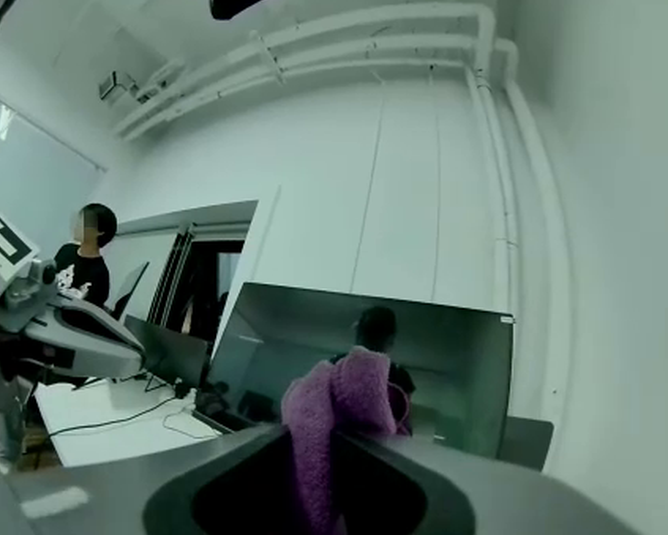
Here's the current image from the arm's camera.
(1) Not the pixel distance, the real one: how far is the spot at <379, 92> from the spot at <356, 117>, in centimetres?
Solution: 29.5 centimetres
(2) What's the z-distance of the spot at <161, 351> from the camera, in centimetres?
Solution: 96.1 centimetres
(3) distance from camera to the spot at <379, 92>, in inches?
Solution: 55.5 inches
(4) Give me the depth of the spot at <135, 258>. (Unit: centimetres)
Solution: 176.0 centimetres
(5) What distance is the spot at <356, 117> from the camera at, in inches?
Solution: 53.4 inches
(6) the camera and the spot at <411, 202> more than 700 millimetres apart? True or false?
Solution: true
